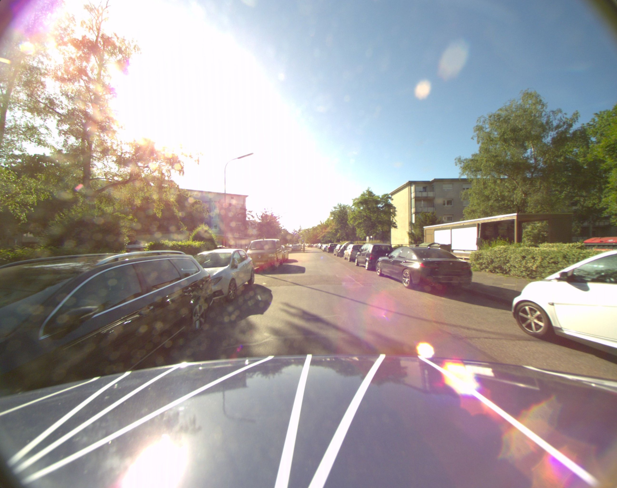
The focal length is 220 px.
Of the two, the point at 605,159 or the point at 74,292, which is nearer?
the point at 74,292

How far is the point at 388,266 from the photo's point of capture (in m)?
8.85

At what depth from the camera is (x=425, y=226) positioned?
25.8m

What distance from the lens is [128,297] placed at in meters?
2.46

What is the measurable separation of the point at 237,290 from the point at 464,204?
42764 mm

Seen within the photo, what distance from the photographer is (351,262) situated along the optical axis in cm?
1835

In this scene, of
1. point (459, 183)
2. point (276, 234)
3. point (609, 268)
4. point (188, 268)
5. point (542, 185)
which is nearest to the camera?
point (609, 268)

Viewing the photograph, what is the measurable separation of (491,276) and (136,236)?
24891mm

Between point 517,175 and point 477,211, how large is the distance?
14.0 ft

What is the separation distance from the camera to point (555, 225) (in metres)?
13.7

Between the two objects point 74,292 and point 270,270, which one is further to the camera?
point 270,270

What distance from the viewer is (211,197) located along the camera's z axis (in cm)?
6068

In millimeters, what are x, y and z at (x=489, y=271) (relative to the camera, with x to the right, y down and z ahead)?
(8213, 1148, 9919)

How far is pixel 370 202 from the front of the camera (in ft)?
138

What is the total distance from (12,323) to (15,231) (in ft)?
183

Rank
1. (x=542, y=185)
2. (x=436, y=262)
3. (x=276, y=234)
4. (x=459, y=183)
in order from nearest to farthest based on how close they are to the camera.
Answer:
(x=436, y=262), (x=542, y=185), (x=459, y=183), (x=276, y=234)

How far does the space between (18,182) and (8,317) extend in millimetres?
16829

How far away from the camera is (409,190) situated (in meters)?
38.7

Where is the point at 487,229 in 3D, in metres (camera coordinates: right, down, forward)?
(16.49, -1.55, 20.14)

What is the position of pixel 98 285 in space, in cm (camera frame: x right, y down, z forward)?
(-220, 40, 225)

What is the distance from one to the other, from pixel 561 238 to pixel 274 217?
162 ft

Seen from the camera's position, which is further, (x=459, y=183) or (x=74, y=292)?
(x=459, y=183)

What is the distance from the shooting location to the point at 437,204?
1457 inches
